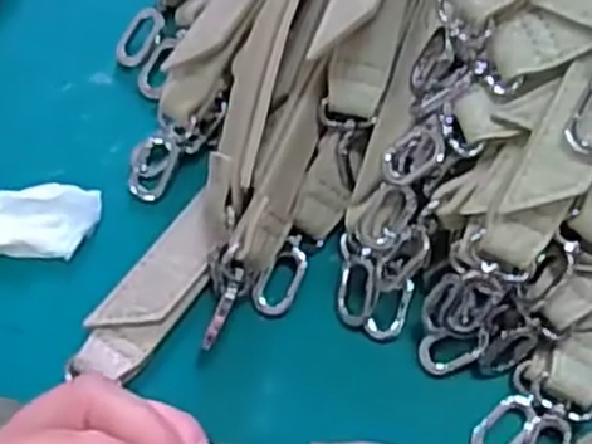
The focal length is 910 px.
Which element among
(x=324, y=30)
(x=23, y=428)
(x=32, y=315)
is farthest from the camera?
(x=32, y=315)

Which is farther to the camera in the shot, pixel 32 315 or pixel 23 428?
pixel 32 315

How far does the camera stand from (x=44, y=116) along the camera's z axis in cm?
41.5

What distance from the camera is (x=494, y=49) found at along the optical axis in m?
0.30

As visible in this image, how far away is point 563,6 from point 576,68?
0.069 ft

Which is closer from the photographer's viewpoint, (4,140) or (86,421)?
(86,421)

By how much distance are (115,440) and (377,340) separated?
135 millimetres

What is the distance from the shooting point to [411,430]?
1.172 ft

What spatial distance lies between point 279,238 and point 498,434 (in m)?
0.12

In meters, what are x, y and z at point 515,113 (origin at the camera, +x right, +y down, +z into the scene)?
(0.076, -0.038, 0.309)

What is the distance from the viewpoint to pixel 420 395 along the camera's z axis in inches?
14.21

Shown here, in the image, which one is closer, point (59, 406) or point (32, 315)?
point (59, 406)

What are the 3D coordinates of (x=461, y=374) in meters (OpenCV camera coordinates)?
(0.067, 0.061, 0.361)

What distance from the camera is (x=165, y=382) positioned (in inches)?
14.30

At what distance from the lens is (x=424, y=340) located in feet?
1.20

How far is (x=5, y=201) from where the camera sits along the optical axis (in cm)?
39.6

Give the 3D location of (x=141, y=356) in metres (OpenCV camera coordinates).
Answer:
(-0.061, 0.053, 0.368)

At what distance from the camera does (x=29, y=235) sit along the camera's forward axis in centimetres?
38.9

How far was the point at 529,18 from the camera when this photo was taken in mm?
302

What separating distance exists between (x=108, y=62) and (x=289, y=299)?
0.14 meters

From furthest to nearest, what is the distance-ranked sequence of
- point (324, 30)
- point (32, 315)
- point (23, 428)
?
1. point (32, 315)
2. point (324, 30)
3. point (23, 428)

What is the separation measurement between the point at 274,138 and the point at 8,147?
0.13 metres
